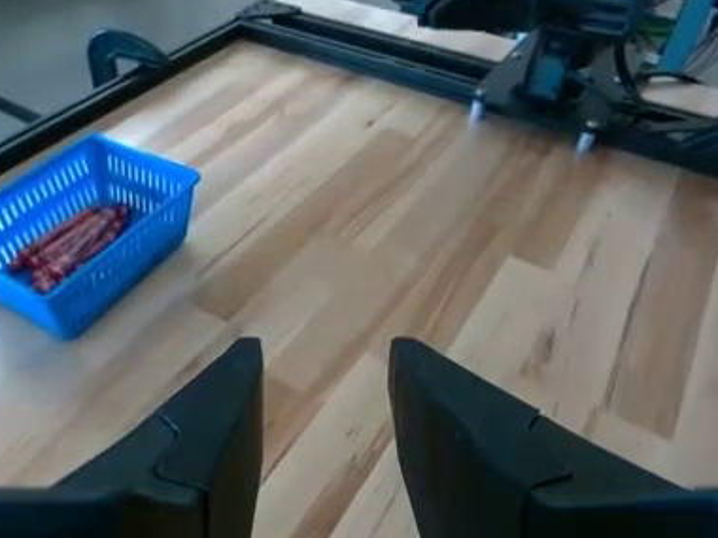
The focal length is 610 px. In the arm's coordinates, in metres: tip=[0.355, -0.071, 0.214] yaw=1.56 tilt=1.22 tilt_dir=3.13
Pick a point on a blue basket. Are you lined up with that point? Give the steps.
Blue basket: pixel (99, 174)
Spot straight below the gripper: below the image
Error right in the image ≈ -0.154 m
Error up in the image ≈ 0.350 m
Image right, in the arm's axes = (cos(yaw), sin(yaw)) = (cos(1.56), sin(1.56)) = (0.011, 1.000)
Image up, in the arm's axes = (-sin(yaw), cos(yaw)) = (-1.000, 0.011)
Move = error right × image right + error up × image up = -0.154 × (0.011, 1.000) + 0.350 × (-1.000, 0.011) = (-0.352, -0.150) m
Target = tip + move = (0.355, -0.071) + (-0.352, -0.150) = (0.003, -0.221) m
Distance to move = √((-0.352)² + (-0.150)²) = 0.383 m
Lined up (within 0.02 m)? 0.383 ≥ 0.02, so no
